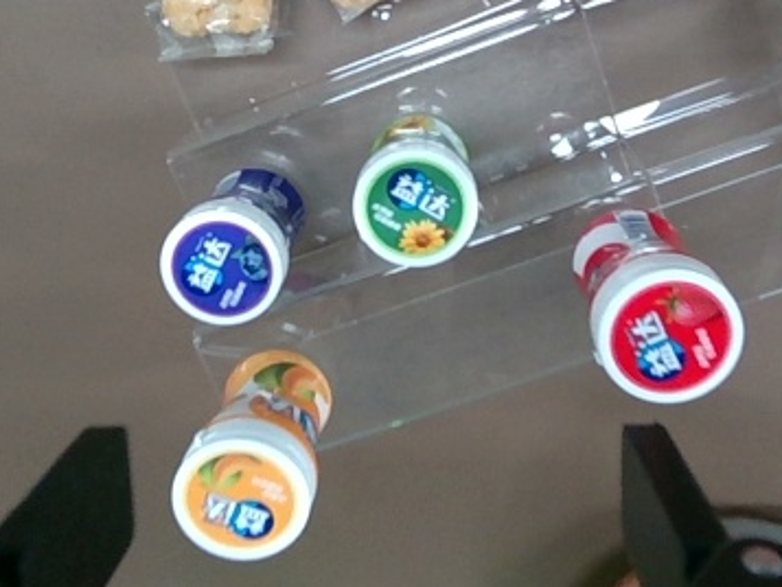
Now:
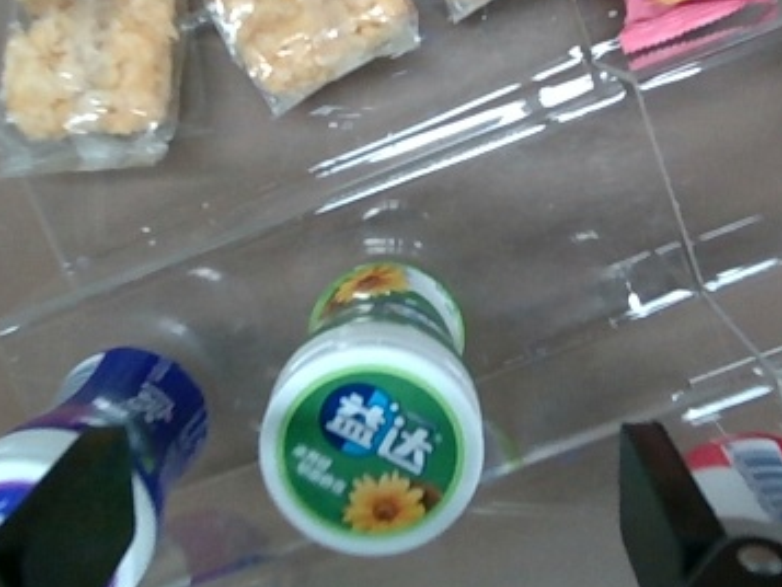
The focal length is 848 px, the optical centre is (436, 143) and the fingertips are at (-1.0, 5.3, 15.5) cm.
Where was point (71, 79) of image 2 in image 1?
out of view
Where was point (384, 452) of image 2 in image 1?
[422, 207]
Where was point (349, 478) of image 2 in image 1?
[403, 222]
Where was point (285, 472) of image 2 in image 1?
[367, 218]
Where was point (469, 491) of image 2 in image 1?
[469, 231]
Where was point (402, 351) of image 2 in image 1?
[433, 152]
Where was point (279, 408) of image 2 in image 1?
[363, 183]
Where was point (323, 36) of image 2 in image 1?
out of view
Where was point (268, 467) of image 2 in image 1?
[357, 215]
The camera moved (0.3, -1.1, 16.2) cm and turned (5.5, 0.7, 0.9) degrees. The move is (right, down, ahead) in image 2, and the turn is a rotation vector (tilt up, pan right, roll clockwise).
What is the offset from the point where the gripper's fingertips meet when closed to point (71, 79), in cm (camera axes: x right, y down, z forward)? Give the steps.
In image 1: out of view, so can't triangulate
Estimated depth ~ 30.9 cm
Right of the camera = (x - centre x) * depth / focal length = (71 - 436) * 30.9 / 848 = -13.3 cm
Down from the camera = (y - centre y) * depth / focal length = (79 - 143) * 30.9 / 848 = -2.3 cm
From the fingertips = (right, down, depth) - fingertips = (-13.3, -2.3, 30.9) - (-1.0, 5.3, 15.5) = (-12.3, -7.6, 15.4) cm
Between the fingers? no
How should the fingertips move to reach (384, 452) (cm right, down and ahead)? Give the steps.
In image 1: (422, 207)
Lens distortion: small
With the camera's turn undone = (422, 207) rotated by (-5.5, -0.7, -0.9) degrees = (413, 290)
Parallax in y = 290 - 452 = -162 px
Pixels from centre = 290 - 143 = 147 px
Depth = (focal length * move down - pixels from centre * move ahead) / parallax = (848 * (-1.1) - 147 * 16.2) / (-162) = (-932.8 - 2381.4) / (-162) = -3314.2 / (-162) = 20.5 cm
Right of the camera = (x - centre x) * depth / focal length = (384 - 436) * 20.5 / 848 = -1.3 cm
Down from the camera = (y - centre y) * depth / focal length = (452 - 143) * 20.5 / 848 = 7.5 cm
From the fingertips = (right, down, depth) - fingertips = (-1.3, 7.5, 20.5) - (-1.0, 5.3, 15.5) = (-0.3, 2.2, 5.0) cm
Between the fingers? no
